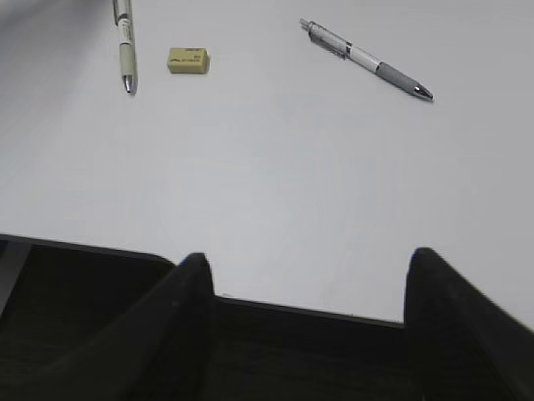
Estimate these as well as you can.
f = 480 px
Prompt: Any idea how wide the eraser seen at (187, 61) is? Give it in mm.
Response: Around 23 millimeters, I'd say.

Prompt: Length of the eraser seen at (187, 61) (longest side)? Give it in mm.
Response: About 36 millimeters, I think.

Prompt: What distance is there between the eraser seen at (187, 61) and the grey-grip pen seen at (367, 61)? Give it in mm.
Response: Roughly 159 millimeters.

